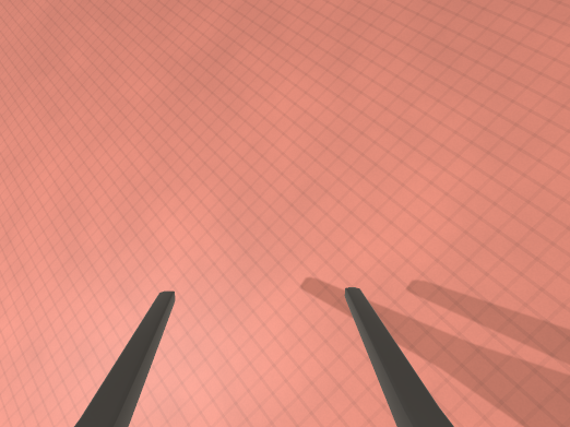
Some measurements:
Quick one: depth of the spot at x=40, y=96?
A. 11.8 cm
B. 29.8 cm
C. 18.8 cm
B
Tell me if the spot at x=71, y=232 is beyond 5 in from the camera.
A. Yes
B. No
A
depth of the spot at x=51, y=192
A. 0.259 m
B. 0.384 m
A
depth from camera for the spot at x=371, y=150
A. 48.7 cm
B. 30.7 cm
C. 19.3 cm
C
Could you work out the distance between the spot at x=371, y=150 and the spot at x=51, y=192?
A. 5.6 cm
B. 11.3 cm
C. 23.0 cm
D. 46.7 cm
C
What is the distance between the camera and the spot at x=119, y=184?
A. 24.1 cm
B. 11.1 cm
A
